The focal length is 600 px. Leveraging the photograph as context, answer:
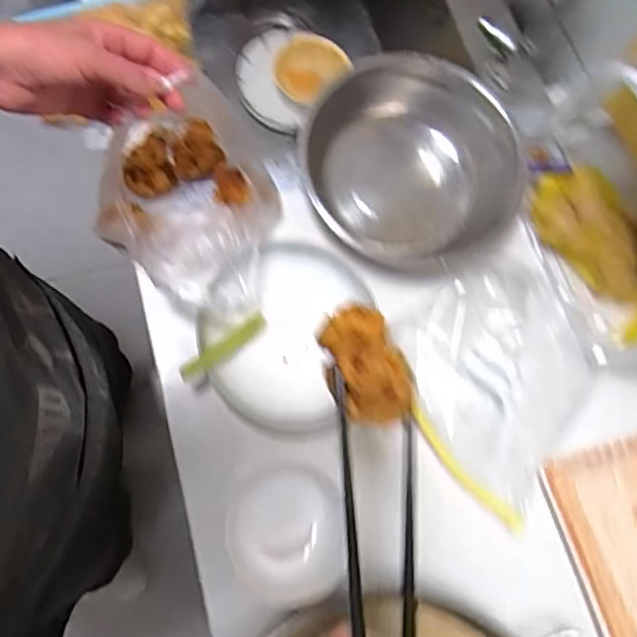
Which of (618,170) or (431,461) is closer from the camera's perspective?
(431,461)

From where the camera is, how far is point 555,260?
0.671 m

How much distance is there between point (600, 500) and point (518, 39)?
0.488m

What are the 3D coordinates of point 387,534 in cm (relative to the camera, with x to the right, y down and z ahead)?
(6.0, 20.1, 63.0)

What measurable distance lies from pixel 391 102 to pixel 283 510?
43.4cm

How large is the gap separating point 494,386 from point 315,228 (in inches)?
9.15

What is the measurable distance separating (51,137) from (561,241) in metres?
1.180

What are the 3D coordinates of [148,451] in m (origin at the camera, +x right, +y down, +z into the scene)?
(-0.355, 0.270, 1.265)

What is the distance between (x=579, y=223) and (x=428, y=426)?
268 millimetres

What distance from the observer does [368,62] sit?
634mm

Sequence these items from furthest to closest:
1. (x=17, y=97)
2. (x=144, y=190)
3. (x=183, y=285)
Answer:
(x=144, y=190) → (x=183, y=285) → (x=17, y=97)

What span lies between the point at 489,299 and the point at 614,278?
0.141 metres

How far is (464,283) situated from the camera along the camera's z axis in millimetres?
647

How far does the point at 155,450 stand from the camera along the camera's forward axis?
4.152ft

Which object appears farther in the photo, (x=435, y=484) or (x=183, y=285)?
(x=435, y=484)

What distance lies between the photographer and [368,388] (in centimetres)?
30.6

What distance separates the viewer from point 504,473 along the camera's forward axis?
24.36 inches

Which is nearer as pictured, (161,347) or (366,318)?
(366,318)

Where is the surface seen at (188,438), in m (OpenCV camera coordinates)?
(-0.131, 0.116, 0.610)

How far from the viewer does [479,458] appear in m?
0.621

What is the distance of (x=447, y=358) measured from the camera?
2.093 ft

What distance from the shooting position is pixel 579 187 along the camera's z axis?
64.7 cm

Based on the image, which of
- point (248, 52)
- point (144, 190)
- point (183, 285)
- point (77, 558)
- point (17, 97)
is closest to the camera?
point (17, 97)
